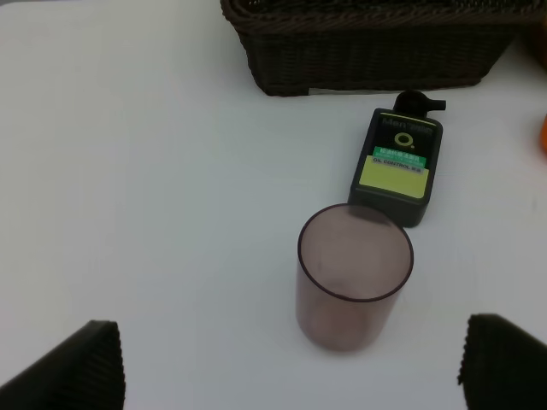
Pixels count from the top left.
Going 20 inches along the direction the fingers point: short of the upright translucent purplish-brown cup at (352, 286) still? Answer yes or no.
No.

If I wanted my jaws lined up with the upright translucent purplish-brown cup at (352, 286), how far would I slide sideways? Roughly is fine.
Right by 2 inches.

